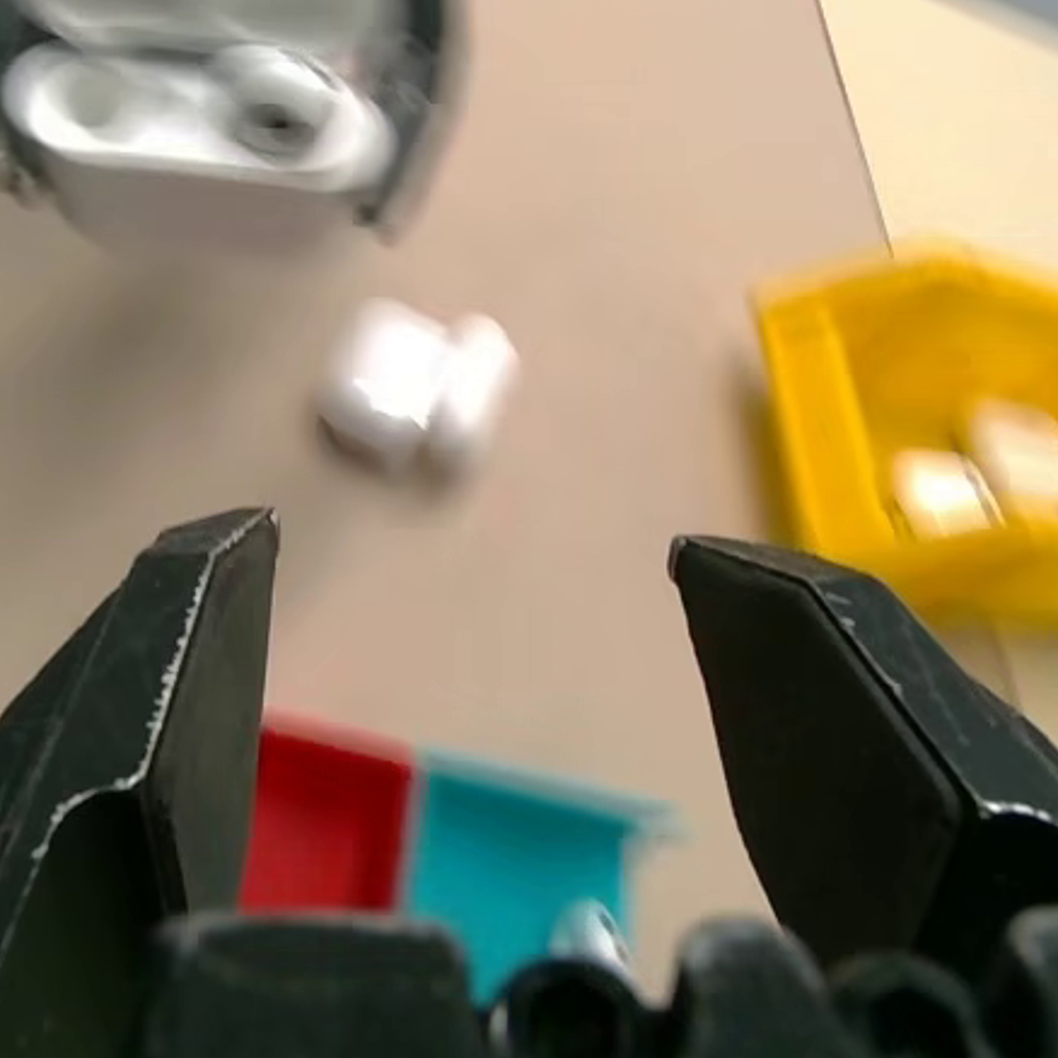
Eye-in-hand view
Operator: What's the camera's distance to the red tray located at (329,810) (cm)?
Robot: 23.3 cm
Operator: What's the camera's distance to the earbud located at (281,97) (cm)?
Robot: 13.6 cm
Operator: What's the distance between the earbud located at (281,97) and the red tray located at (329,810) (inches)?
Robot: 6.5 in
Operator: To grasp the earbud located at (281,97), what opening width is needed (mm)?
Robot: 18 mm
